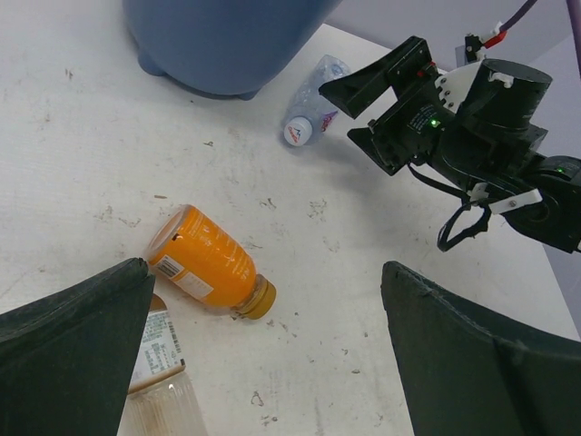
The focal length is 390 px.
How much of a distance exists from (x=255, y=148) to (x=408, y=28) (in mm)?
425

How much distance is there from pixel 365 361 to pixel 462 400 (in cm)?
37.6

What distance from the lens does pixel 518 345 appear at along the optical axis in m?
0.072

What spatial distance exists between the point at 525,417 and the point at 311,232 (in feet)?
1.339

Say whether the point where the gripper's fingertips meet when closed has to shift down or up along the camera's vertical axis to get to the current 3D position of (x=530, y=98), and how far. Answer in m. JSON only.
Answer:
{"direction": "up", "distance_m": 0.115}

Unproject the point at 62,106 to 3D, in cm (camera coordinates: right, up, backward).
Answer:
(-22.1, 10.7, -37.0)

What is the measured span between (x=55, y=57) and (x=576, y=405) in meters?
0.471

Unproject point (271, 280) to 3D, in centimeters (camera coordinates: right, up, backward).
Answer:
(-2.0, -6.6, -41.7)

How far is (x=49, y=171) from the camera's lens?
1.121ft

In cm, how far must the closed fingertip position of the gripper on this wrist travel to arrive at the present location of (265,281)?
22.4

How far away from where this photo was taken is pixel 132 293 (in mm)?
127

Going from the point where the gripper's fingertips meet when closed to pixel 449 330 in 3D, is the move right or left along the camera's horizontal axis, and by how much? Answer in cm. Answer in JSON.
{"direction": "right", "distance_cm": 4.6}

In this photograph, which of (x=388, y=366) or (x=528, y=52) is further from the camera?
(x=528, y=52)

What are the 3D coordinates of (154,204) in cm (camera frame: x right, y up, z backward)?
(-13.3, 1.3, -38.1)

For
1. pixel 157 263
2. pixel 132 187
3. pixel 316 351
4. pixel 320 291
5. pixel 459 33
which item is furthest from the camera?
pixel 459 33

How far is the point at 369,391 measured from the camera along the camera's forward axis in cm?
42.5

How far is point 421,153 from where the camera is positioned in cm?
40.7

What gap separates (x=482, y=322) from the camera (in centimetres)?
8.7

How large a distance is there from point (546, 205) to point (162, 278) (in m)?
0.340

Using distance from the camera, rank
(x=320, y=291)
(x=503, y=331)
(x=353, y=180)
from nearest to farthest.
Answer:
(x=503, y=331) < (x=320, y=291) < (x=353, y=180)

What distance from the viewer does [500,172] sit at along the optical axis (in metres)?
0.352

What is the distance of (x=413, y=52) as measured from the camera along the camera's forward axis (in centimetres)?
39.8

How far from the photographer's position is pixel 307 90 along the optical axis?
0.551 m

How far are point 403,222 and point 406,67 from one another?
0.230 metres

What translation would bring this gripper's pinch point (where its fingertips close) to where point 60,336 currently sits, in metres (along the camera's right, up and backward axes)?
(-0.042, -0.008, 0.063)

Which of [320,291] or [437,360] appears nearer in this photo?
[437,360]

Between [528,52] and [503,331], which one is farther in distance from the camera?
[528,52]
